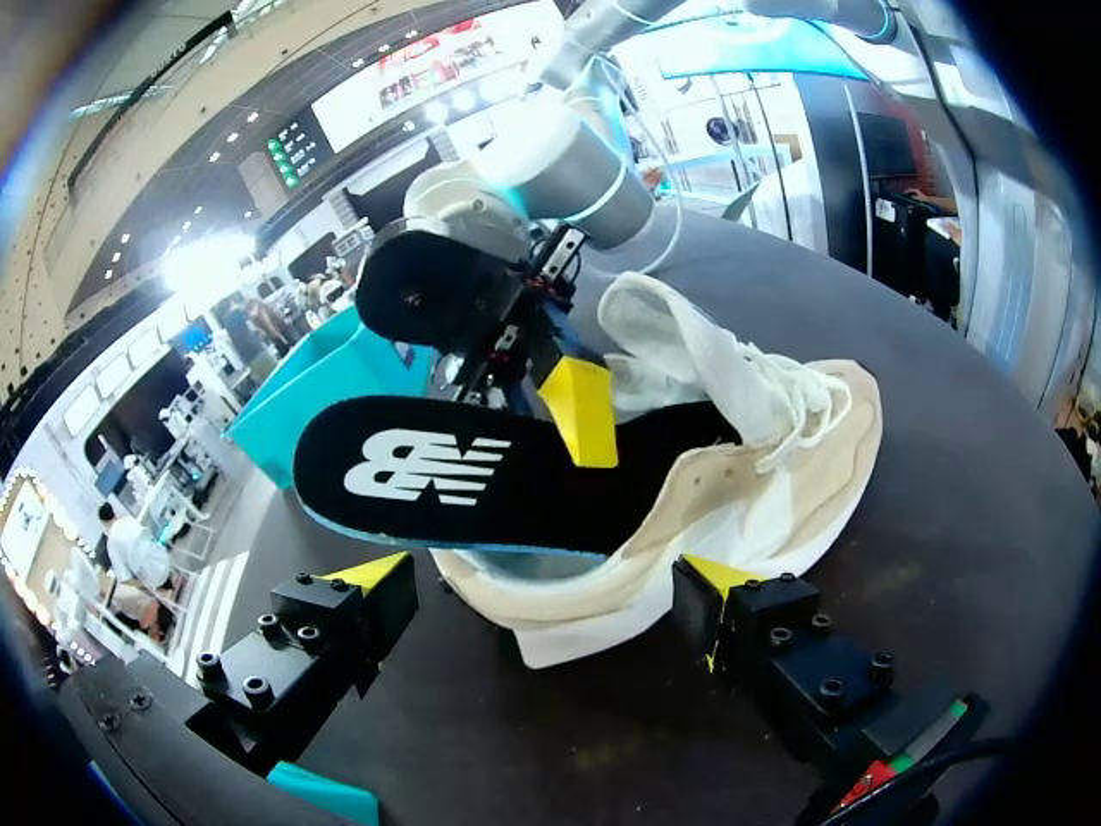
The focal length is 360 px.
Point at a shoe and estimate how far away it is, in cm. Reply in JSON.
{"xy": [759, 506], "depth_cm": 14.0}
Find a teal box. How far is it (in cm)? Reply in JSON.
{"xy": [341, 362], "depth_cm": 37.4}
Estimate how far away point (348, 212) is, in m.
5.045
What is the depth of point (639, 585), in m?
0.134
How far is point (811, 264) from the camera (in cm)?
38.4
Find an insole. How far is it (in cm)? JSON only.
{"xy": [418, 472], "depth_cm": 10.3}
